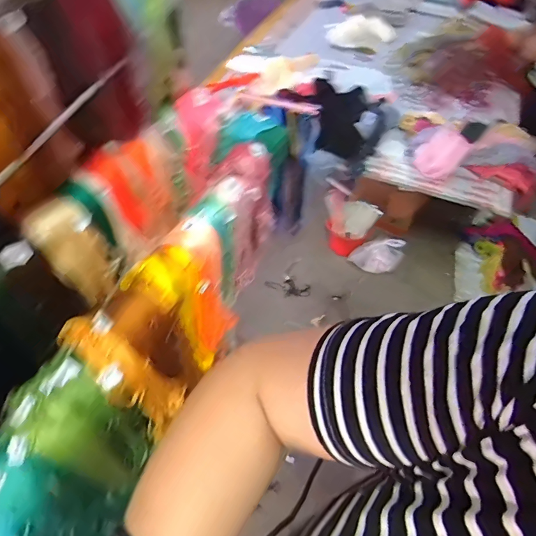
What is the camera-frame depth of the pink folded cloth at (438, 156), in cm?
135.0
